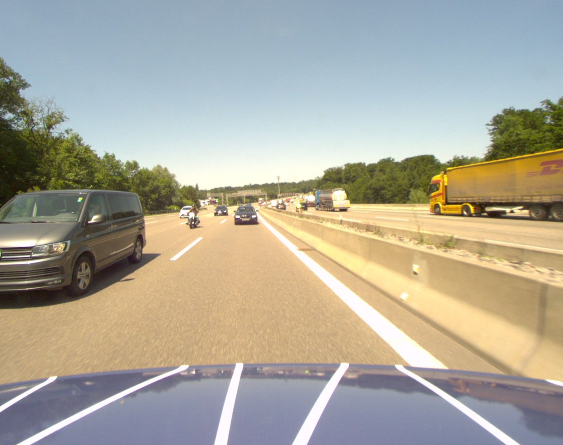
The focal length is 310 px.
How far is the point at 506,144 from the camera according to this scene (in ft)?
205

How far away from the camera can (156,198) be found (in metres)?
74.0

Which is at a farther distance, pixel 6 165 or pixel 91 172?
pixel 91 172

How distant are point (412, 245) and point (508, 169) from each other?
759 inches

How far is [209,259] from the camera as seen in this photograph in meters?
9.38

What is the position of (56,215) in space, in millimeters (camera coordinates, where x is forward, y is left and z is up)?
(6429, 5167, 150)

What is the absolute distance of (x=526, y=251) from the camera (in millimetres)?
10508

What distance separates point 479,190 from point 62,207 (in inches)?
1053

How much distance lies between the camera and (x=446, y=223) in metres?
21.1

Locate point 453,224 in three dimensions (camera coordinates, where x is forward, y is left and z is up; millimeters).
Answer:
(20179, -9920, -102)

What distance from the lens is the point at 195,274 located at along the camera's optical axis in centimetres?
729

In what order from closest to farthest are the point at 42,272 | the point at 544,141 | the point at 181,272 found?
the point at 42,272, the point at 181,272, the point at 544,141

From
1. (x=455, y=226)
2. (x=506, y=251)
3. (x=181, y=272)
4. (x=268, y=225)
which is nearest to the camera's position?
(x=181, y=272)

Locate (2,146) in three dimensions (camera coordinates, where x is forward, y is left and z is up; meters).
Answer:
(33.75, 34.87, 9.40)

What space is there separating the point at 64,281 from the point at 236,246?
7.85 meters

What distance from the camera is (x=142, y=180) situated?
67.7m

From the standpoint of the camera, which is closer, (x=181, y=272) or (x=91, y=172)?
(x=181, y=272)

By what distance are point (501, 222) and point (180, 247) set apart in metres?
19.5

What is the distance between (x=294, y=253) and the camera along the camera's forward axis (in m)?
10.2

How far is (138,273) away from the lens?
7419 mm

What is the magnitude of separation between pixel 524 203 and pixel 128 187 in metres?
58.6

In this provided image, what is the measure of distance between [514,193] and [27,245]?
84.3 feet

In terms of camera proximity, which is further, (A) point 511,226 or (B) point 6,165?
(B) point 6,165
